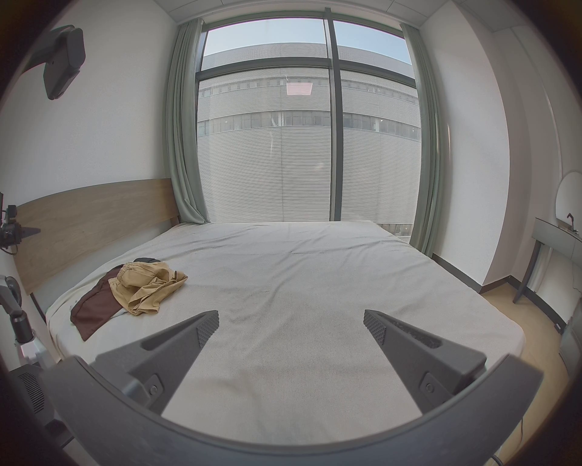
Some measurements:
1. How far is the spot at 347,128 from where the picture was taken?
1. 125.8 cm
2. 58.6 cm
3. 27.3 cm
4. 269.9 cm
1. 125.8 cm
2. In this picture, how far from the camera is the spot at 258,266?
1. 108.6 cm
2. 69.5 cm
2. 69.5 cm
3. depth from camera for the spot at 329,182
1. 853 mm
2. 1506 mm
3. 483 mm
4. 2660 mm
2. 1506 mm
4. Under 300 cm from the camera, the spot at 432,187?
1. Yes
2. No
1. Yes
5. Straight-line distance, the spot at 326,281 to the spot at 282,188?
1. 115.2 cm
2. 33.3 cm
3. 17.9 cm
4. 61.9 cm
1. 115.2 cm
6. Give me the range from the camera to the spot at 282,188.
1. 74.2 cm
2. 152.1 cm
2. 152.1 cm
